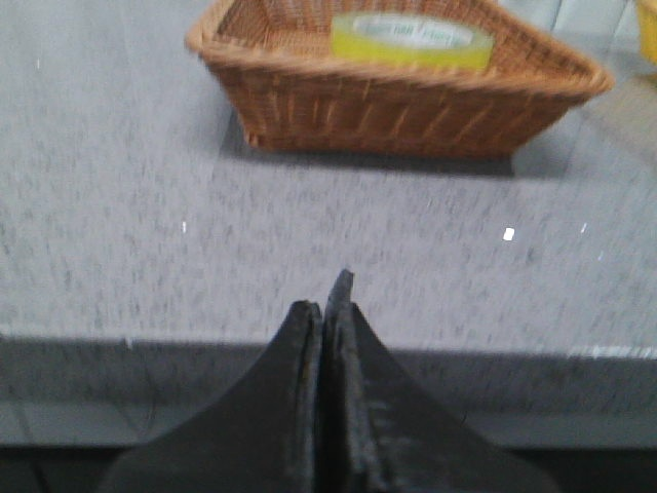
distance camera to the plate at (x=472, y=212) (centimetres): not visible
further back: the spot at (x=615, y=33) or the spot at (x=318, y=421): spot at (x=615, y=33)
brown basket (x, y): (x=390, y=103)
